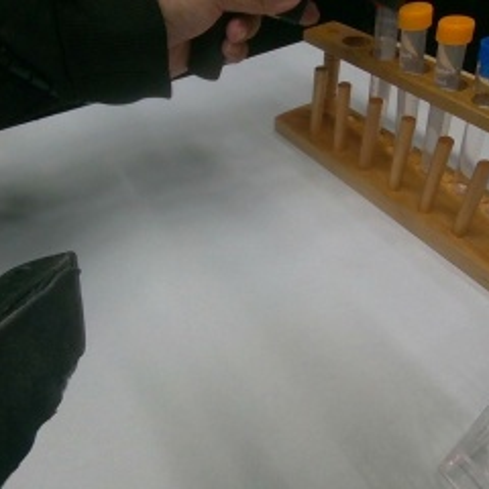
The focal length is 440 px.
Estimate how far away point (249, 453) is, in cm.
21.6
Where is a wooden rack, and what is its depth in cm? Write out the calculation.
Location: (487, 243)
Endpoints: (406, 226), (470, 79)
Apparent size = √((470 − 406)² + (226 − 79)²) = 160 px
True size ≈ 10.6 cm
Distance = focal length × true size / apparent size = 440 × 10.6 / 160 = 29.1 cm
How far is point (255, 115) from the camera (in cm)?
44.1
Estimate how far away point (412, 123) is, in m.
0.288
